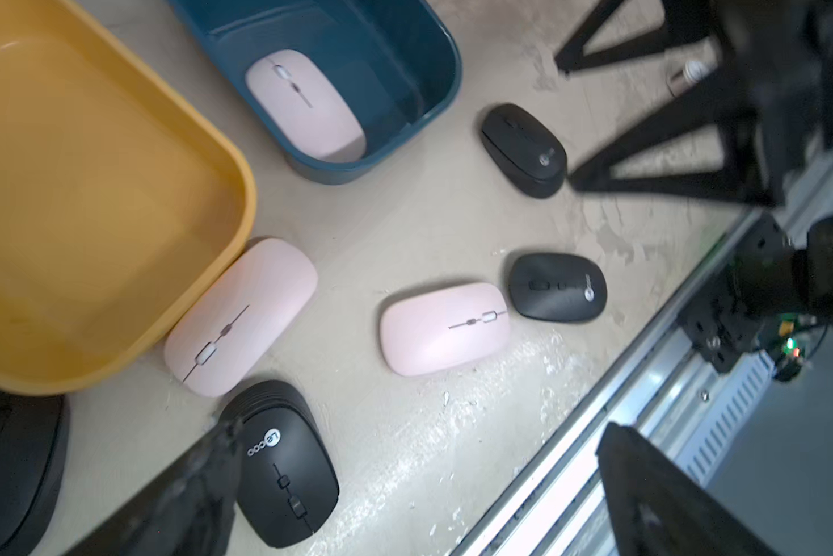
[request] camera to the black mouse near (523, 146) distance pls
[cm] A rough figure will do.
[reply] 35 centimetres.
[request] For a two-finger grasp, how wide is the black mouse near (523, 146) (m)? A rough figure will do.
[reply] 0.06 metres.
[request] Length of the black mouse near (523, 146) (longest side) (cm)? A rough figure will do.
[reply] 9 centimetres.
